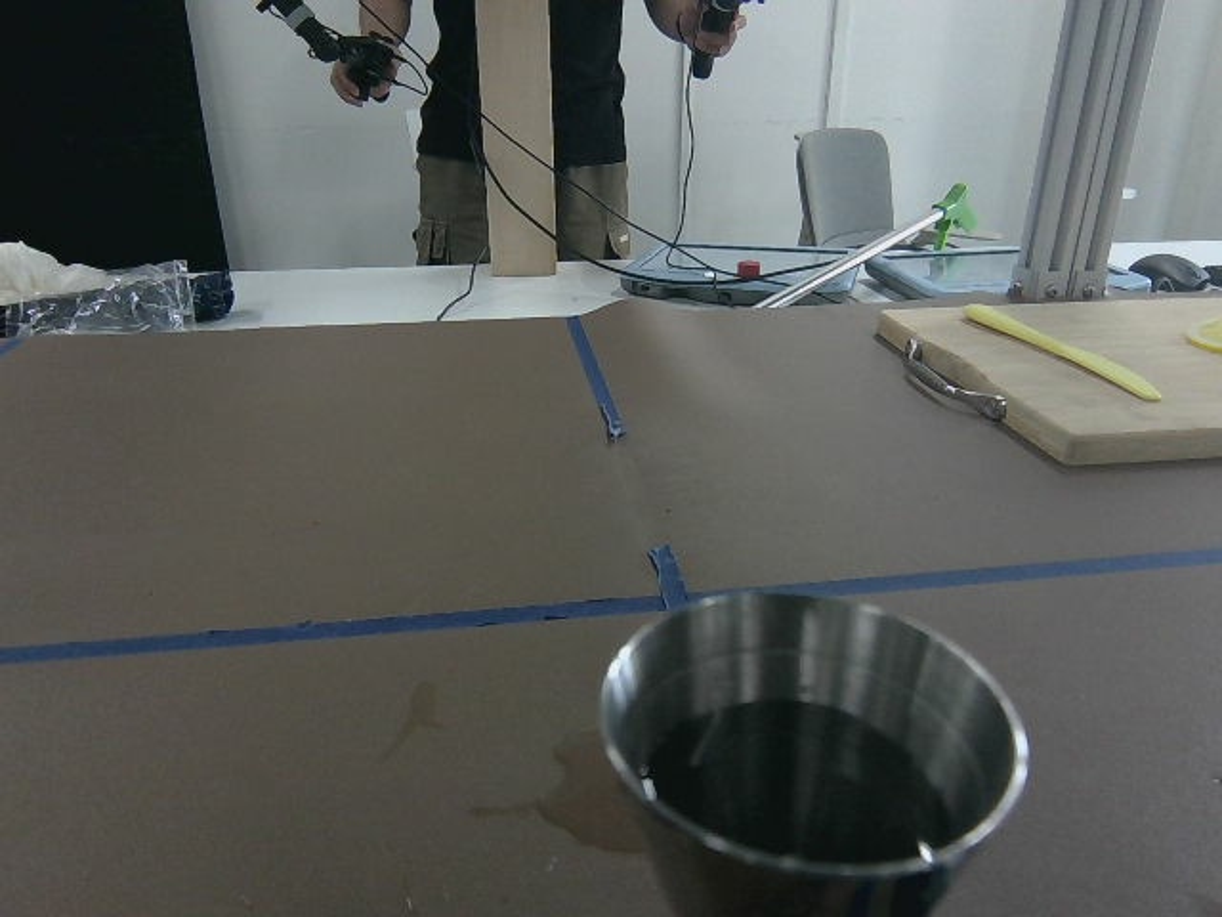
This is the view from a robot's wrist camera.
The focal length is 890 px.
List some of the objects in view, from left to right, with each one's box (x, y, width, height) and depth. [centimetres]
clear plastic bag: [4, 262, 191, 76]; 92.1 cm
stainless steel cup: [601, 592, 426, 325]; 15.7 cm
gray chair: [796, 128, 98, 118]; 211.7 cm
wooden cutting board: [878, 296, 344, 168]; 45.2 cm
yellow plastic knife: [964, 304, 199, 97]; 60.1 cm
black computer mouse: [1130, 254, 81, 38]; 119.3 cm

